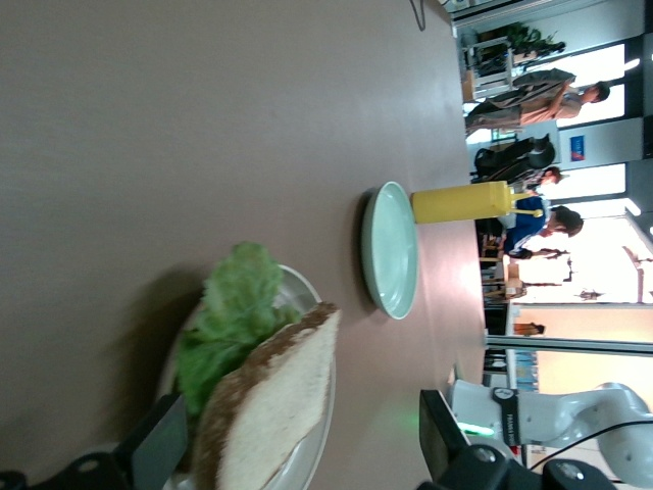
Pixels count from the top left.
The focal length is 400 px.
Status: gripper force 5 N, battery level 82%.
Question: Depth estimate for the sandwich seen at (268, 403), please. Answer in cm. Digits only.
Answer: 23.6

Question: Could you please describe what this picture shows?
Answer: A sideways view from a robot's gripper shows a table with dishes, food and a yellow bottle, with another robot arm and several people in a bright room beyond.

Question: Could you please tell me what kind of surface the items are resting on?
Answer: They are resting on a smooth, greyish tabletop.

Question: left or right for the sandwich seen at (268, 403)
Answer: left

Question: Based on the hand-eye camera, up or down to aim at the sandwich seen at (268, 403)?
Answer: down

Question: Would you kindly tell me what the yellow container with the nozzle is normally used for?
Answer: Squeezing out sauce or condiments

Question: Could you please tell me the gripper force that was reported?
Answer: The reported gripper force is 5 N.

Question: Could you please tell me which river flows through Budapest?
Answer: The Danube flows through Budapest.

